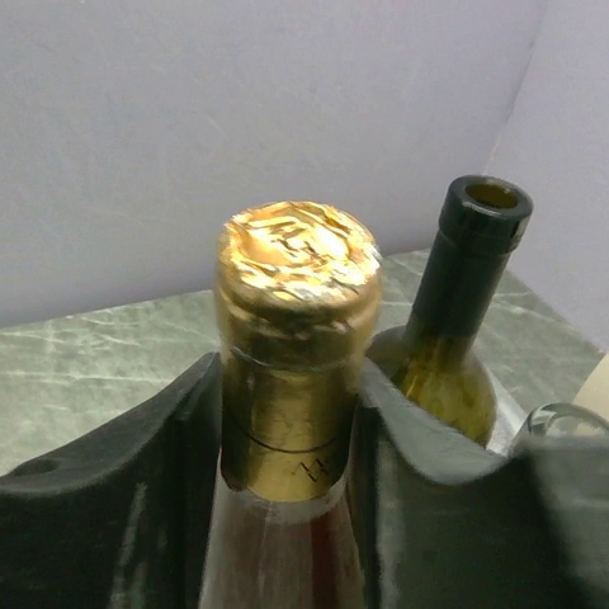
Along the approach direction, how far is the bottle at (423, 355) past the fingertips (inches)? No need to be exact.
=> Close to 2in.
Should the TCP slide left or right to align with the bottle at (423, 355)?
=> I'm going with right.
